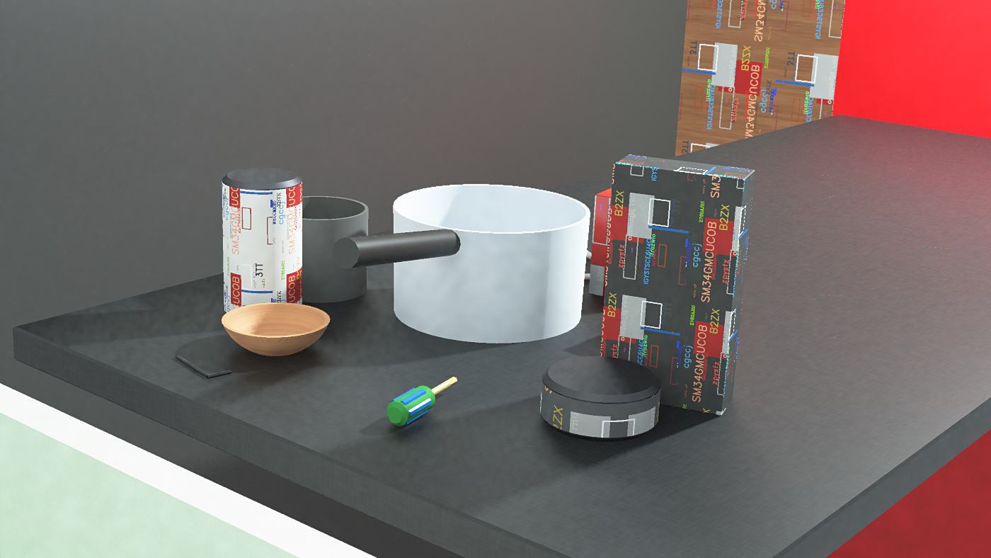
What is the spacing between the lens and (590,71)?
7.403 ft

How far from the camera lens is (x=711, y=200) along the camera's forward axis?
983 mm

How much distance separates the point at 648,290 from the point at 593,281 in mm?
270

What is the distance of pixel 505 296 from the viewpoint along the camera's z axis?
1142 millimetres

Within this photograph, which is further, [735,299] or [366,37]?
[366,37]

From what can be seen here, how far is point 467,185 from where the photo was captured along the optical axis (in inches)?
50.37

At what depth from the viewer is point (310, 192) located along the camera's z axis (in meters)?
1.820

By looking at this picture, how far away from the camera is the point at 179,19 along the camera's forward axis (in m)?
1.596

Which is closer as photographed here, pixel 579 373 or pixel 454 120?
pixel 579 373

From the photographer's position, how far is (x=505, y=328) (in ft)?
3.776

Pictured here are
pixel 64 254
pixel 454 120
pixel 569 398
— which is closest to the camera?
pixel 569 398

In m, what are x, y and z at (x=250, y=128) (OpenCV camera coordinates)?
(-0.301, -0.185, 1.716)

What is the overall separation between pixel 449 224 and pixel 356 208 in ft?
0.287

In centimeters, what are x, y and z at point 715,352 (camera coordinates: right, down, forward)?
(16.0, 5.3, 101.2)

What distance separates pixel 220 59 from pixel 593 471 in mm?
917

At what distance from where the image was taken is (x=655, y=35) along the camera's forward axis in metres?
2.382

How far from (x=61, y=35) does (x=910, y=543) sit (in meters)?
1.620
